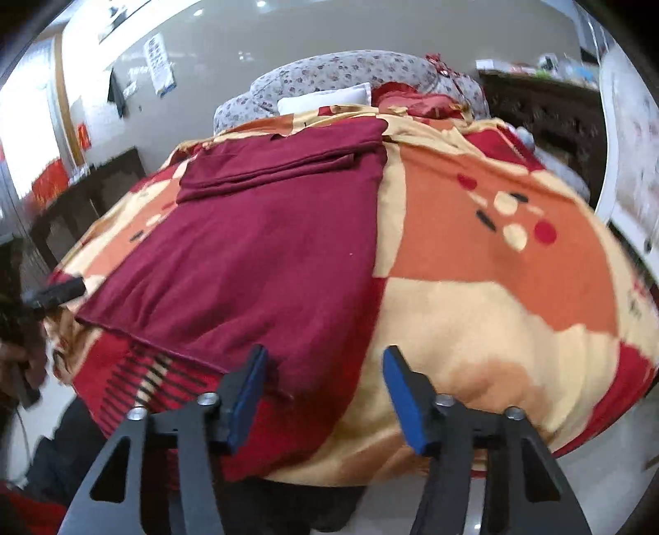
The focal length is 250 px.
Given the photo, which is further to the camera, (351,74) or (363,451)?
(351,74)

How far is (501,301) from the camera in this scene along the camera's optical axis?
131 millimetres

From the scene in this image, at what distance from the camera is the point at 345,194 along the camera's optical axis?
0.824 ft

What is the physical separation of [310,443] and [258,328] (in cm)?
7.6

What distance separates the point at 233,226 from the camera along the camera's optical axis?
263 mm

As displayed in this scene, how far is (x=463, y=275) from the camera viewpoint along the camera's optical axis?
0.511ft

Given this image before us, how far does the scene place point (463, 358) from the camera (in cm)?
11.6

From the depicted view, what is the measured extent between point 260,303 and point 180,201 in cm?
35.2

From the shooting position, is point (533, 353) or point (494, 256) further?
point (494, 256)

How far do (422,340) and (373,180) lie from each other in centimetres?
20.2

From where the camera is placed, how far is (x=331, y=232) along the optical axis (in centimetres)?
20.8

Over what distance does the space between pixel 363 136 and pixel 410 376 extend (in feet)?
1.18

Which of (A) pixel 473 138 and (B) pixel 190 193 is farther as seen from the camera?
(A) pixel 473 138

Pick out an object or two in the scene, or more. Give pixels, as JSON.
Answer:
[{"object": "dark side table", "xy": [82, 193]}]

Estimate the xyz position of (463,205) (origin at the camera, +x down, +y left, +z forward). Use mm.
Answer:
(-83, -146, 229)

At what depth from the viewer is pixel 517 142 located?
407 millimetres

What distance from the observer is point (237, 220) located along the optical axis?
0.888ft

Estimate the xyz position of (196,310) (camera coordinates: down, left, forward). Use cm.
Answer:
(1.9, 9.5, 17.0)
